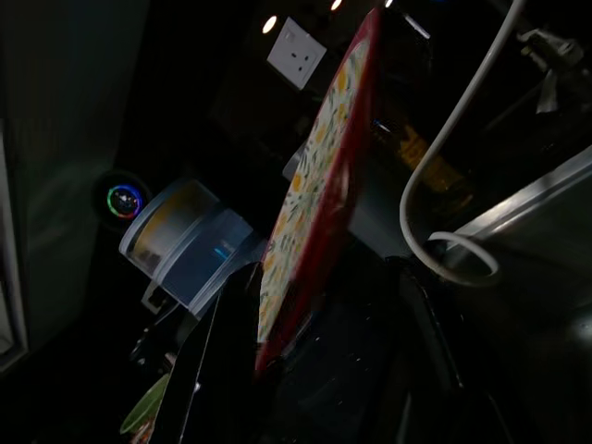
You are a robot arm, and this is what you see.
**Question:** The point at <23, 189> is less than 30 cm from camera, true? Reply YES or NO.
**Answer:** NO

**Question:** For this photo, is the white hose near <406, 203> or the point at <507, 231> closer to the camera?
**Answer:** the white hose near <406, 203>

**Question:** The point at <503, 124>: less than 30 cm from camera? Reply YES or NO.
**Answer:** NO

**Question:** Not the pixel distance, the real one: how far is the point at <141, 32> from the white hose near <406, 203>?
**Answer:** 52.7 cm

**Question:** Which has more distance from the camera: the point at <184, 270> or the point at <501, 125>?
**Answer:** the point at <184, 270>

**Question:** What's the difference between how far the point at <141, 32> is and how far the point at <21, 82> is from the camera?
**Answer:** 14.6 cm

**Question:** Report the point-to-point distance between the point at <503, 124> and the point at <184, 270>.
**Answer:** 60.8 cm

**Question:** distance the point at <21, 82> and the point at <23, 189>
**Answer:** 24.8 cm

